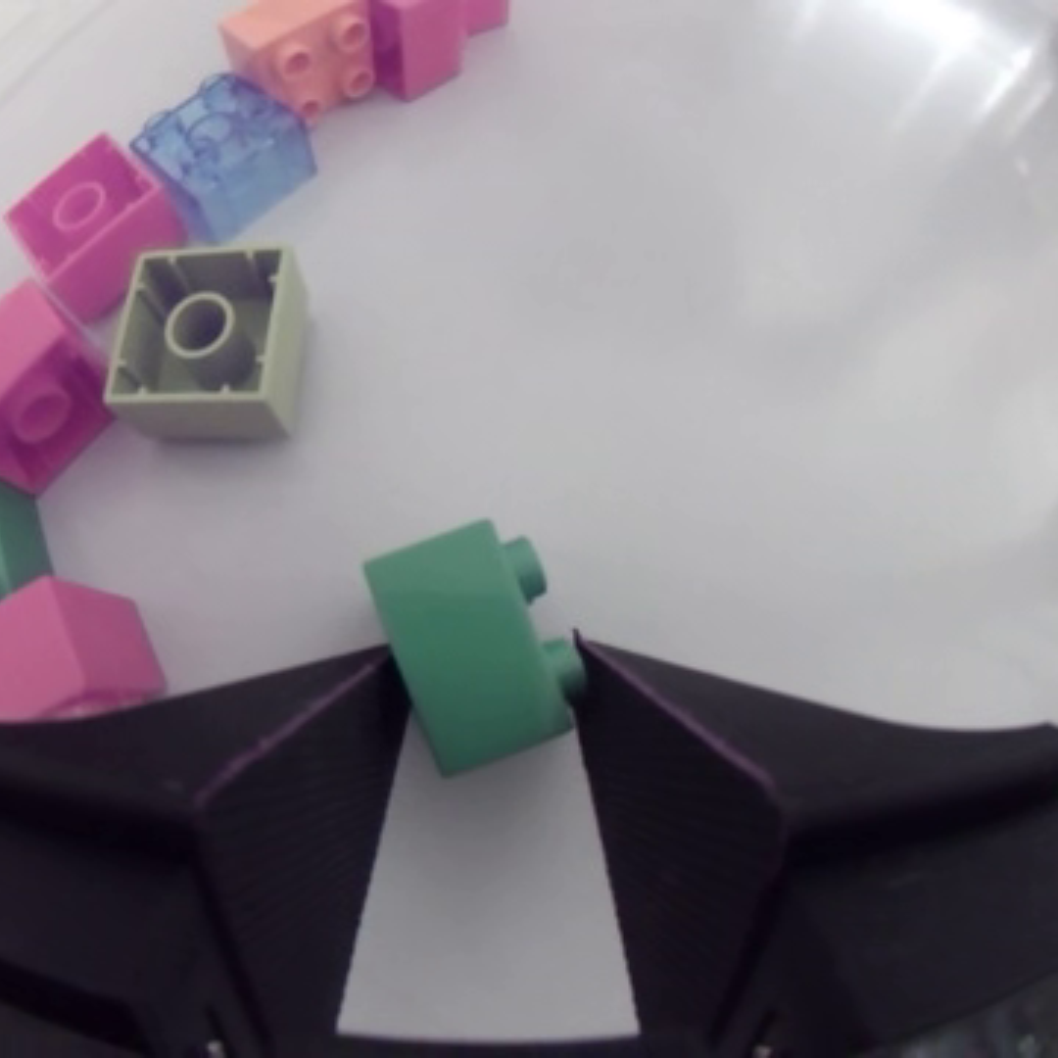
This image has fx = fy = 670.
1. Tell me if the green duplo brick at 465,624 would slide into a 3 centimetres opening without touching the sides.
Yes.
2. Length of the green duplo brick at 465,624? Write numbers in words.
Three centimetres.
